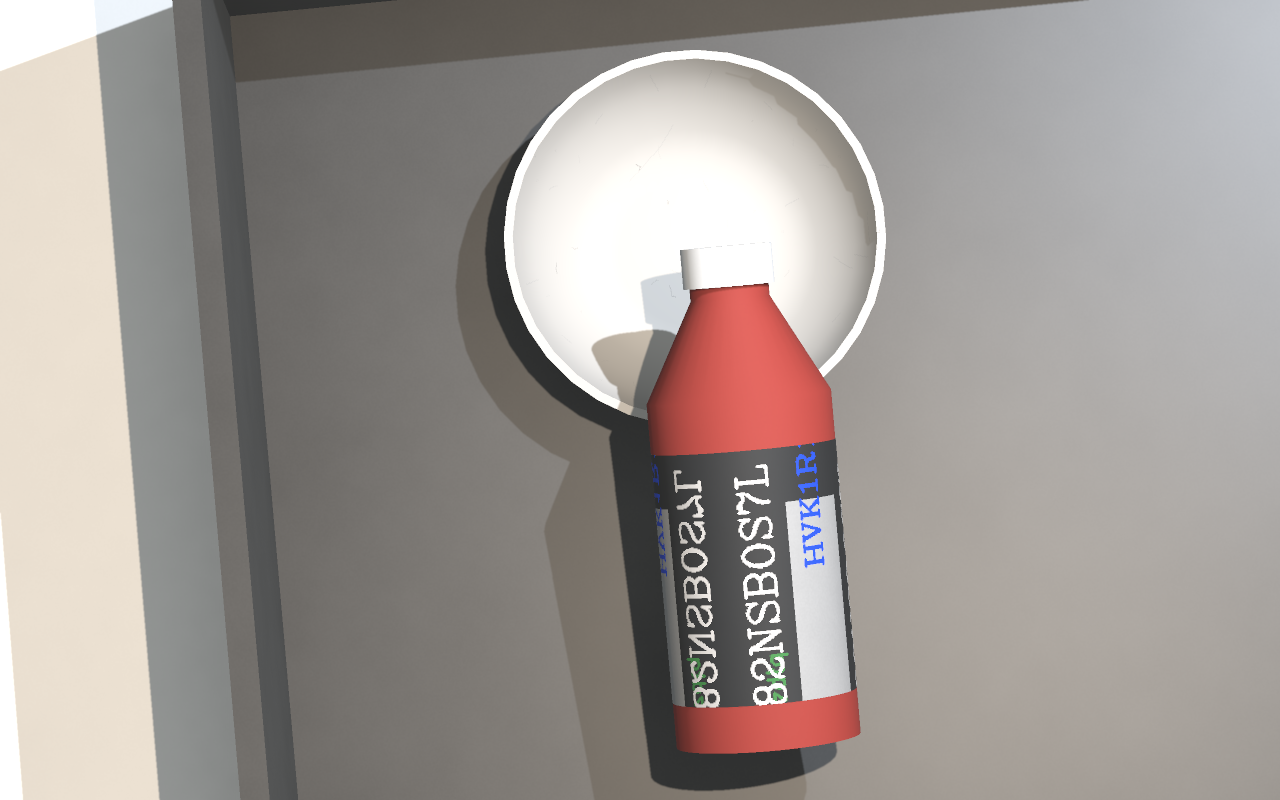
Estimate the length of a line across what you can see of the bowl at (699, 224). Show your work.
Actual size ≈ 12.8 cm
Edge pixels: (507, 272), (876, 181)
Size in pixels = sqrt((876 - 507)^2 + (272 - 181)^2) = 380 px
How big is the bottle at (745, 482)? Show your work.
Actual size ≈ 16.3 cm
Edge pixels: (725, 246), (769, 750)
Size in pixels = sqrt((769 - 725)^2 + (750 - 246)^2) = 506 px
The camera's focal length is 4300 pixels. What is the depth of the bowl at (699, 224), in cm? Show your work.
Distance from the camera = focal length * actual size / size in pixels = 4300 * 12.8 / 380 = 144.8 cm
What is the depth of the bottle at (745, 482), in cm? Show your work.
Distance from the camera = focal length * actual size / size in pixels = 4300 * 16.3 / 506 = 138.5 cm
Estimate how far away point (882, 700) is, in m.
1.46
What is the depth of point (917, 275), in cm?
147.7
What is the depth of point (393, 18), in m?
1.49
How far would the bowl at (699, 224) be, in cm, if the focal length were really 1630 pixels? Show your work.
Distance from the camera = focal length * actual size / size in pixels = 1630 * 12.8 / 380 = 54.9 cm
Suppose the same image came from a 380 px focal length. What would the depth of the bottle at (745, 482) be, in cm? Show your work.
Distance from the camera = focal length * actual size / size in pixels = 380 * 16.3 / 506 = 12.2 cm
